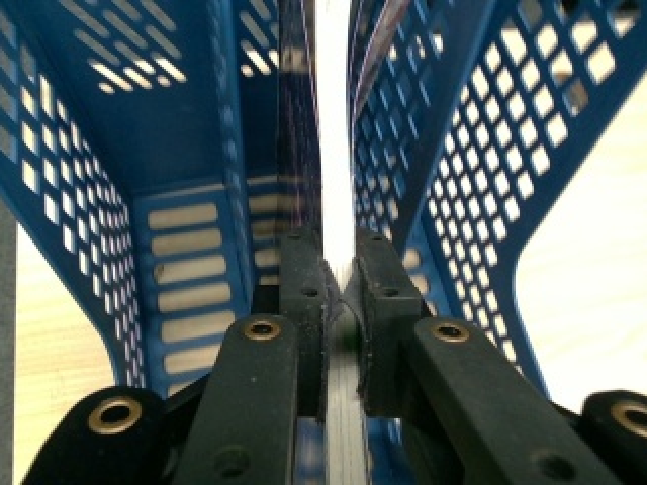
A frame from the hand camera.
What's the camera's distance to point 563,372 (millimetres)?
Looks like 374 millimetres.
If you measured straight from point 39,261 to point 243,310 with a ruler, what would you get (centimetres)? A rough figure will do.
It comes to 17 centimetres.
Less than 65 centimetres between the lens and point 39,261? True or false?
True
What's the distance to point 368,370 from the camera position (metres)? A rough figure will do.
Looks like 0.08 metres.
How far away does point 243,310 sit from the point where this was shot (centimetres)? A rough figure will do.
Roughly 35 centimetres from the viewpoint.
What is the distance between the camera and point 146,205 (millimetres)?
370 millimetres.
